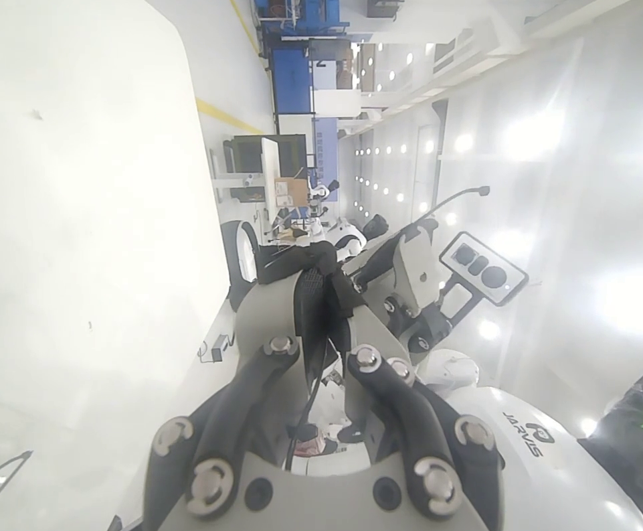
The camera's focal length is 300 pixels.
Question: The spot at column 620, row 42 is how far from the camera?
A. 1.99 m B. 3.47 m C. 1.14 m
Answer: B

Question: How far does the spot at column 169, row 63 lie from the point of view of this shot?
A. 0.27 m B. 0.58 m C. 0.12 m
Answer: B

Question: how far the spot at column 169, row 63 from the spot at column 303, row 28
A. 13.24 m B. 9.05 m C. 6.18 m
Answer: C

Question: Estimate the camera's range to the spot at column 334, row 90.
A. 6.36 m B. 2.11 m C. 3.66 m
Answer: A

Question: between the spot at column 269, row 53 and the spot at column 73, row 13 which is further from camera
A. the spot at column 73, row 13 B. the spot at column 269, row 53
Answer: B

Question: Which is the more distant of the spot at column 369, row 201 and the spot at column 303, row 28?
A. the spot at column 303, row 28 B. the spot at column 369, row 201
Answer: B

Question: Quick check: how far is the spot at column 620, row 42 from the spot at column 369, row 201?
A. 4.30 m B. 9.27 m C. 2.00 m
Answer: A

